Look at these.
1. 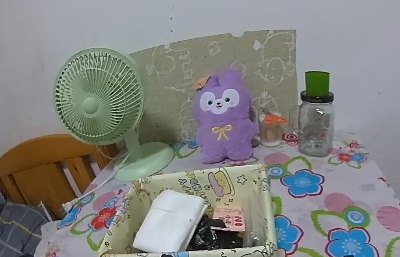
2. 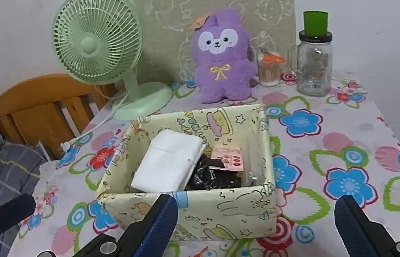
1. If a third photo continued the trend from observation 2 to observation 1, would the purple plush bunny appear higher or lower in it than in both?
lower
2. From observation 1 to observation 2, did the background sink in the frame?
no
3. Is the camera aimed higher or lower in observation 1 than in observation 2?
higher
